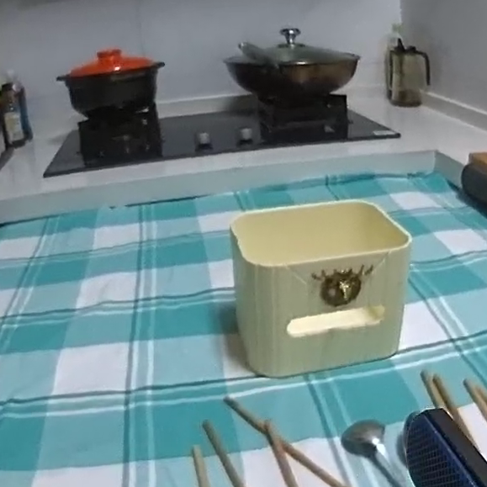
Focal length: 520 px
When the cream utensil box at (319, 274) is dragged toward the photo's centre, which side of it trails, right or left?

Right

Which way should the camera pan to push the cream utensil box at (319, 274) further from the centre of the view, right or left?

Left

